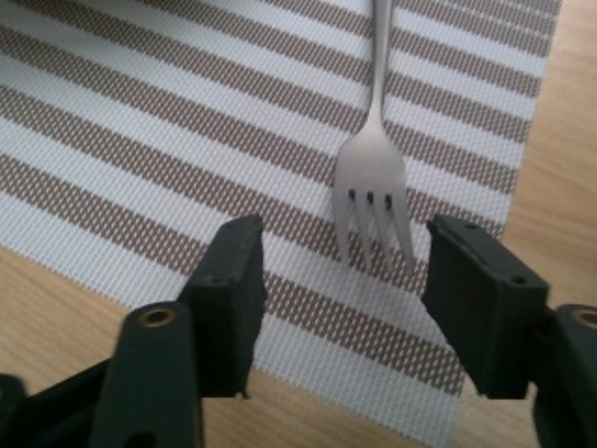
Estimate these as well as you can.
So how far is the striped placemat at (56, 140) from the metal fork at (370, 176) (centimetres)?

10.6 cm

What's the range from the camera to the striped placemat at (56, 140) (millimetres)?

138 mm

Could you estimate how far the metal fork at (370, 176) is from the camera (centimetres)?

13.5 cm

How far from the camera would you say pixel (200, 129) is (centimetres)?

14.2 cm

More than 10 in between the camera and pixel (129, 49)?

no

